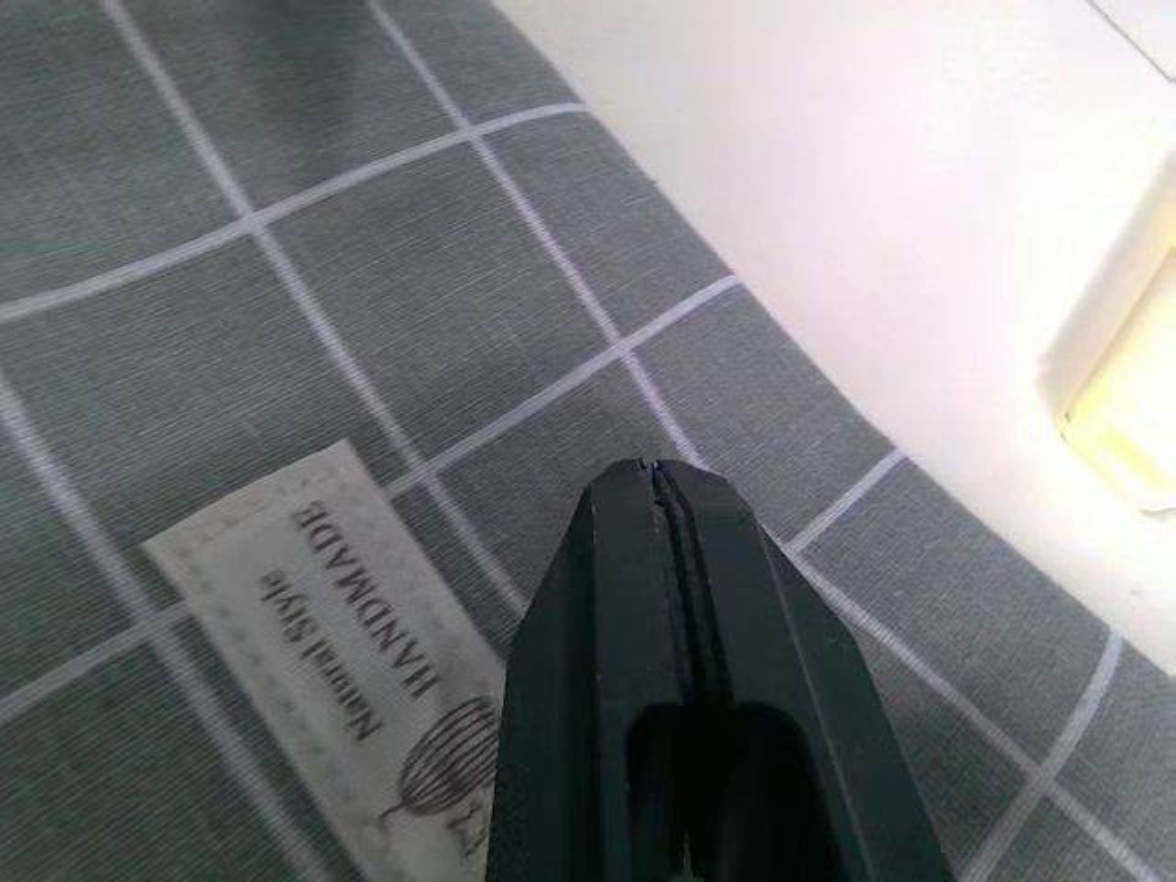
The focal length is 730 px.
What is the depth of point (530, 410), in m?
0.105
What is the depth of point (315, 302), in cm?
10.3
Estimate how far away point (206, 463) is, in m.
0.092
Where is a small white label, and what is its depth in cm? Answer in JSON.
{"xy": [322, 644], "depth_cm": 8.7}
